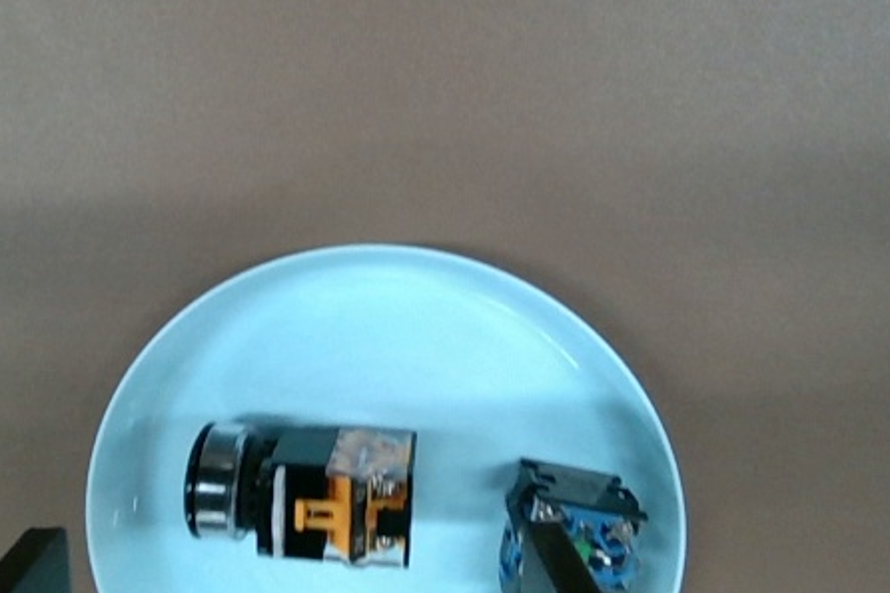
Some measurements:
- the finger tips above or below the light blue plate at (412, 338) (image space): below
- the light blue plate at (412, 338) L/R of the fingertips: right
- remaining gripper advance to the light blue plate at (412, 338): 3.1 inches
